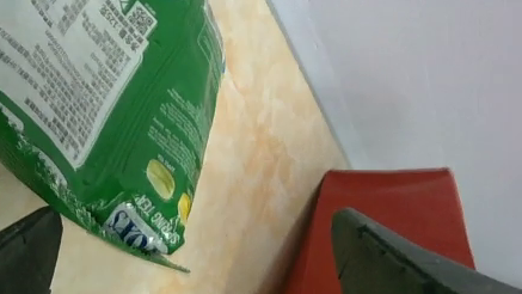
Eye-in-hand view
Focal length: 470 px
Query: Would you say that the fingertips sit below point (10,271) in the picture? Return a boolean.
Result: false
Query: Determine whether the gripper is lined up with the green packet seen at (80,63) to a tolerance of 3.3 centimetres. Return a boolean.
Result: false
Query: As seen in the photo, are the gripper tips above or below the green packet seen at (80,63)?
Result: below
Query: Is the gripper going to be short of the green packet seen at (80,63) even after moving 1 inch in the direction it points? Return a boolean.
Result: true
